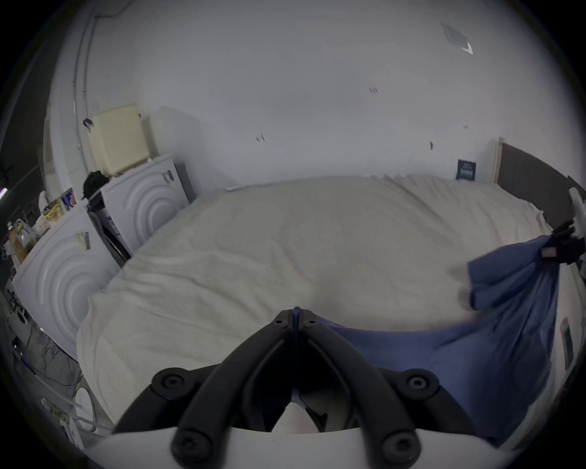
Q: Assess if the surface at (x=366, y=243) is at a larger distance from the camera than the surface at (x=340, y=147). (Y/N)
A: N
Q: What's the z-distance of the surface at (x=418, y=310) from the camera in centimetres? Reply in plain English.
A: From the look of it, the surface at (x=418, y=310) is 23.3cm from the camera.
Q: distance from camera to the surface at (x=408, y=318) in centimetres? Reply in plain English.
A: The surface at (x=408, y=318) is at a depth of 22.8cm.
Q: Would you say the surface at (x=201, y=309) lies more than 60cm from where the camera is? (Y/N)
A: N
